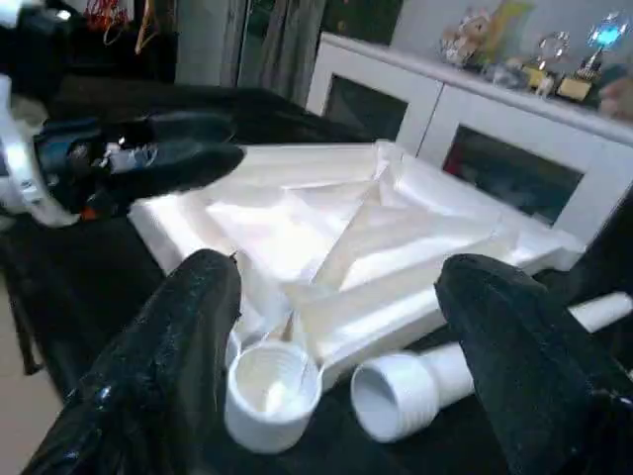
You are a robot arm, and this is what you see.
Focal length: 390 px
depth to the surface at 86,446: 0.05 m
